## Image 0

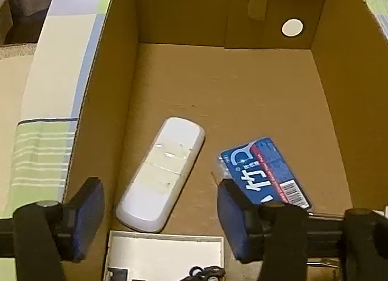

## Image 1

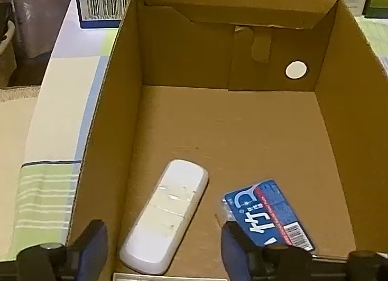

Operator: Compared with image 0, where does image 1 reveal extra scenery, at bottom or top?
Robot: top
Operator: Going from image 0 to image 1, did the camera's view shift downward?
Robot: no
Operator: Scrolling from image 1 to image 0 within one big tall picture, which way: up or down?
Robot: down
